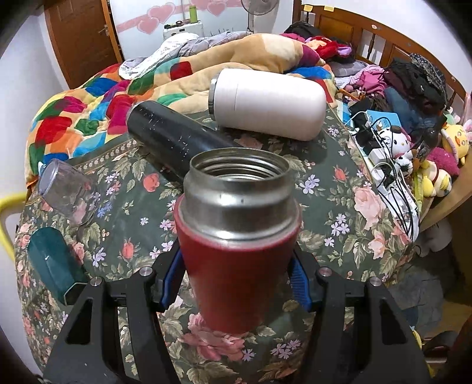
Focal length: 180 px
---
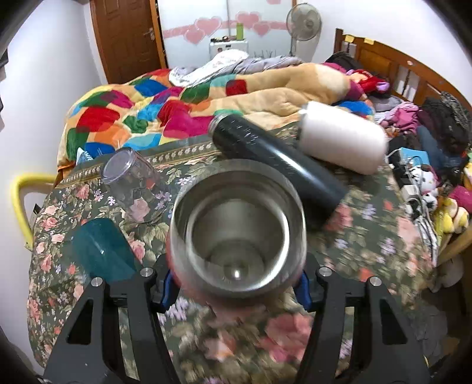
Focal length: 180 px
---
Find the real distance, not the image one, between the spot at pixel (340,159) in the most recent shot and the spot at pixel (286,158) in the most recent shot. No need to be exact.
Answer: 10 cm
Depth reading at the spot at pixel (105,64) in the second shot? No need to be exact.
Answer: 153 cm
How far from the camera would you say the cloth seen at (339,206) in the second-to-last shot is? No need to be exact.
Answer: 19 cm
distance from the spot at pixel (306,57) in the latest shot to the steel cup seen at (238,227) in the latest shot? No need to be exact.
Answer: 224 cm
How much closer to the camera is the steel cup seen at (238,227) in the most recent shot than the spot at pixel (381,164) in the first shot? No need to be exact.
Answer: 34 cm
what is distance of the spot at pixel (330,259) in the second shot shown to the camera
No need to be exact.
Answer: 18 cm
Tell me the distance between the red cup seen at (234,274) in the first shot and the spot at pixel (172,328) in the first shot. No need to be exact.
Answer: 13 cm
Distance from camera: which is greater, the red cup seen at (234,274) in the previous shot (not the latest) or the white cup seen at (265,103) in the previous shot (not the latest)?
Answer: the white cup
